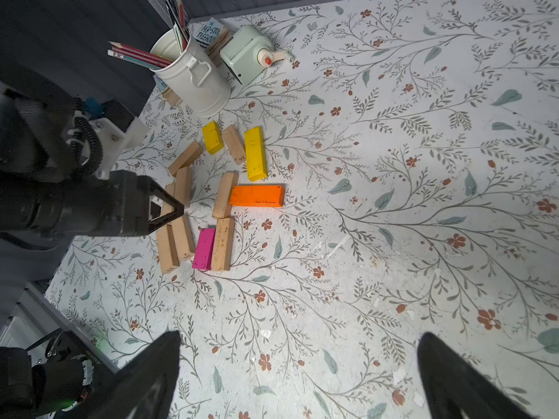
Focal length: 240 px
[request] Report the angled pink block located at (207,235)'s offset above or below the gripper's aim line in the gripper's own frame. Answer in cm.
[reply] down by 11.6 centimetres
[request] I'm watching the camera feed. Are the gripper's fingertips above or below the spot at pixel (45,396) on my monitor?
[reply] above
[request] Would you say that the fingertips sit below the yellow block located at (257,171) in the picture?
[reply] yes
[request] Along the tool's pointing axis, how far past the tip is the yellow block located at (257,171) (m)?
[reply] 0.306 metres
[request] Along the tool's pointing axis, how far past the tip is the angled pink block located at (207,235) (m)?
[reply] 0.261 metres
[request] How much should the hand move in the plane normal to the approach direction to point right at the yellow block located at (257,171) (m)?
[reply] left by 0.071 metres, down by 0.033 metres
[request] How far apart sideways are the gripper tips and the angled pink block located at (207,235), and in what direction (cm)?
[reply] left by 14.9 centimetres
